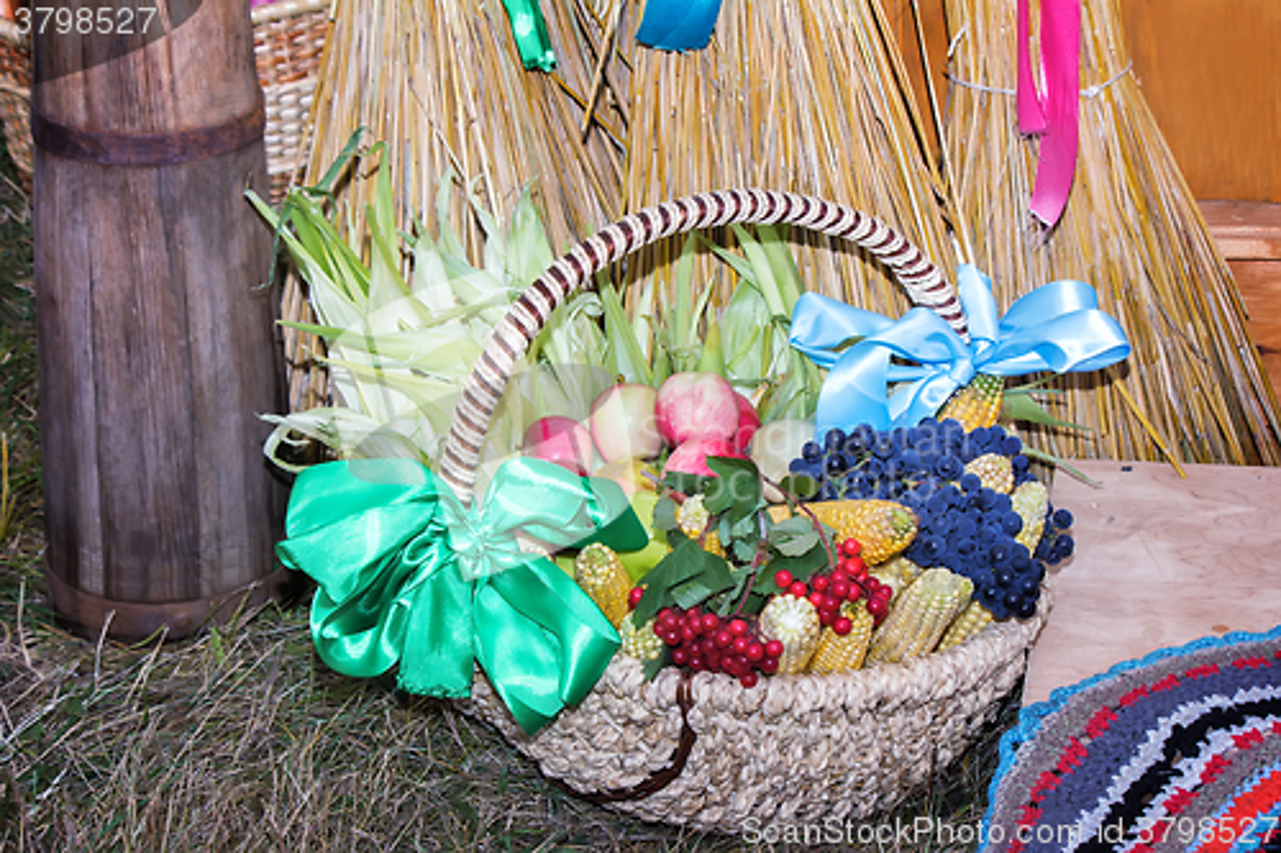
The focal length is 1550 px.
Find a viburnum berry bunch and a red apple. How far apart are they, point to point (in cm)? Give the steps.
Viburnum berry bunch: pixel (718, 644), depth ≈ 113.5 cm
Red apple: pixel (695, 408), depth ≈ 132.6 cm
Gap in the image plane ≈ 17.5 cm
Depth gap = 132.6 - 113.5 = 19.1 cm
Straight-line distance = sqrt(gap in the image plane^2 + depth gap^2) = sqrt(17.5^2 + 19.1^2) = 25.9 cm
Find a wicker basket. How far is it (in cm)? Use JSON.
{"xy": [713, 713], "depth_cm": 114.4}
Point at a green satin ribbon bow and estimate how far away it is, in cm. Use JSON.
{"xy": [457, 577], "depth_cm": 120.4}
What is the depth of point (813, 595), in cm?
114.1
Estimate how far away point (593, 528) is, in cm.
121.7
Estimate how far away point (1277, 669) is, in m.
1.179
